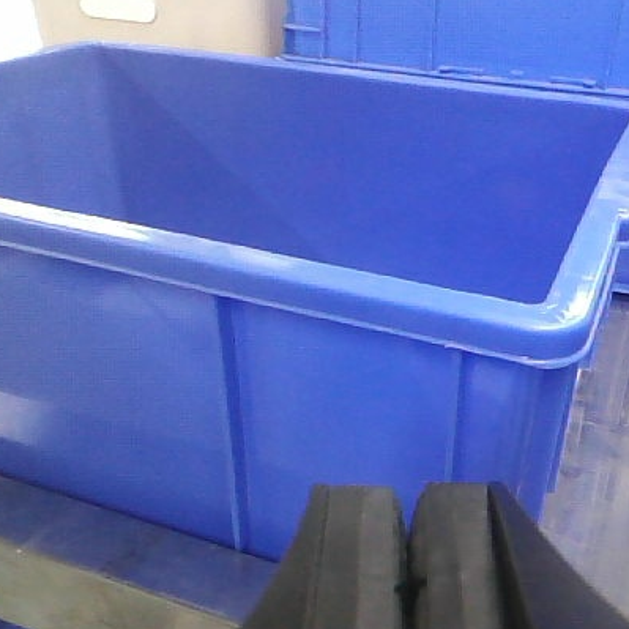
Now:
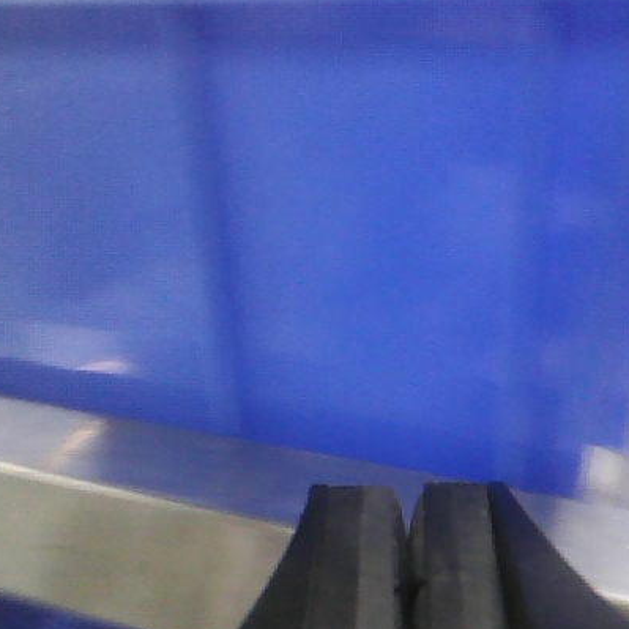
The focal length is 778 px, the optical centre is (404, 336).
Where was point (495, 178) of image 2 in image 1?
[418, 420]
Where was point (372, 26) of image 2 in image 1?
[342, 324]
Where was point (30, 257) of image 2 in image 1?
[81, 401]
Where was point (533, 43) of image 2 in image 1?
[444, 354]
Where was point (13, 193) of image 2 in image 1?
[73, 359]
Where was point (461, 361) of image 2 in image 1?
hidden
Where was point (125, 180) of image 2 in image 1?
[160, 369]
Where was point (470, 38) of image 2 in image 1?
[404, 343]
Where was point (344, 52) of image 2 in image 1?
[322, 331]
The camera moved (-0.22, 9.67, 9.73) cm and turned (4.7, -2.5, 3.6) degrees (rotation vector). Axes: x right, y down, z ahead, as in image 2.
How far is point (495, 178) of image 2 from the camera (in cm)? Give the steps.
Match in image 1: (418, 420)
Lens distortion: small
Without the rotation = (418, 420) rotated by (-4.7, 2.5, -3.6) degrees = (460, 483)
Disparity in y = 483 - 178 = 305 px
Pixels from centre = 483 - 336 = 147 px
Depth = (focal length * move down - pixels from centre * move ahead) / disparity = (778 * 9.67 - 147 * 9.73) / 305 = (7523.26 - 1430.31) / 305 = 6092.95 / 305 = 20.0 cm
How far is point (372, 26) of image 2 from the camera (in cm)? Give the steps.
Match in image 1: (342, 324)
Lens distortion: small
Without the rotation = (342, 324) rotated by (-4.7, 2.5, -3.6) degrees = (377, 391)
Disparity in y = 391 - 26 = 365 px
Pixels from centre = 391 - 336 = 55 px
Depth = (focal length * move down - pixels from centre * move ahead) / disparity = (778 * 9.67 - 55 * 9.73) / 365 = (7523.26 - 535.15) / 365 = 6988.11 / 365 = 19.1 cm
